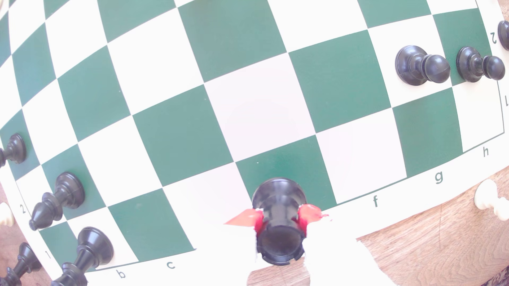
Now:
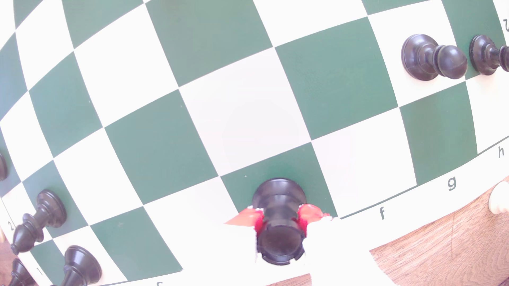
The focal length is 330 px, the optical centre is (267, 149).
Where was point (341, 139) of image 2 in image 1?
[341, 134]
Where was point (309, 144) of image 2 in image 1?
[314, 136]
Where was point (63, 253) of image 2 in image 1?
[76, 235]
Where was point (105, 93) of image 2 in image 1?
[135, 84]
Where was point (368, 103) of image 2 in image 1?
[365, 103]
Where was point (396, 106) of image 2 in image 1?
[389, 106]
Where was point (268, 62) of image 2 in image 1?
[282, 65]
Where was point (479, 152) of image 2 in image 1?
[464, 151]
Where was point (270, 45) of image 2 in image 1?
[285, 51]
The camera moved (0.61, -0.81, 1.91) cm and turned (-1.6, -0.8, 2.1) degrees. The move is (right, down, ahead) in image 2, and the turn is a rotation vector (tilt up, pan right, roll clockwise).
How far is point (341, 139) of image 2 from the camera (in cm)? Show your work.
Same point in image 1: (341, 134)
Lens distortion: small
Corrected for the turn = (341, 134) rotated by (1.6, 0.8, -2.1) degrees = (345, 122)
Shift in y = 122 - 139 = -17 px
Pixels from centre = 122 - 149 = -27 px
Depth = (focal length * move down - pixels from centre * move ahead) / shift = (330 * (-0.81) - (-27) * 1.91) / (-17) = (-267.3 - (-51.57)) / (-17) = -215.73 / (-17) = 12.7 cm
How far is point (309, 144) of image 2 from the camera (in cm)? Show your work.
Same point in image 1: (314, 136)
Lens distortion: small
Corrected for the turn = (314, 136) rotated by (1.6, 0.8, -2.1) degrees = (318, 125)
Shift in y = 125 - 144 = -19 px
Pixels from centre = 125 - 149 = -24 px
Depth = (focal length * move down - pixels from centre * move ahead) / shift = (330 * (-0.81) - (-24) * 1.91) / (-19) = (-267.3 - (-45.84)) / (-19) = -221.46 / (-19) = 11.7 cm
